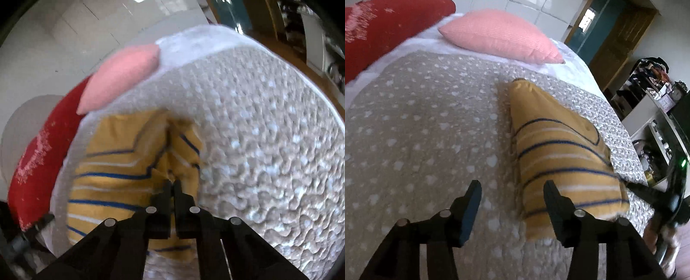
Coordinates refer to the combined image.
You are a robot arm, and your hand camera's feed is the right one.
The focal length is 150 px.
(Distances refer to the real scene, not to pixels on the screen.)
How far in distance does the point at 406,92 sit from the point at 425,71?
91 millimetres

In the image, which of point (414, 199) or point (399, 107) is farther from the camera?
point (399, 107)

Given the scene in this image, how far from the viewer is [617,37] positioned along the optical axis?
1.89 meters

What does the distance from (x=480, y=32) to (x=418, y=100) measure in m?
0.28

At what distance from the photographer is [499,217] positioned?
180mm

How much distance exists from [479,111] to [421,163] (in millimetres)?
146

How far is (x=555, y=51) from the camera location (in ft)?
1.47

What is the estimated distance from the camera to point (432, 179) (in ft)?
0.58

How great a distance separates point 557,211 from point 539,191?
90 millimetres

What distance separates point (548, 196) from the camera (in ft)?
0.33

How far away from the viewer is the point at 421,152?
0.19 m

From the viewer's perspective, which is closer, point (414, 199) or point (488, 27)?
point (414, 199)

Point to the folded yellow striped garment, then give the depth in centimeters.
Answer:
(564, 155), 18.9 centimeters

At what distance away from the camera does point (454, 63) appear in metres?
0.36

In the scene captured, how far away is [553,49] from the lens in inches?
17.48

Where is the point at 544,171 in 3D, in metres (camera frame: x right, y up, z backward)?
(0.033, -0.038, -0.182)

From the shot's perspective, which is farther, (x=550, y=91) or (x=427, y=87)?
(x=550, y=91)

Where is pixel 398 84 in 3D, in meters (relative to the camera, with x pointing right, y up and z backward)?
(-0.257, 0.123, -0.243)

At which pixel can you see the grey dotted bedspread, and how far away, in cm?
(414, 130), 20.7 cm
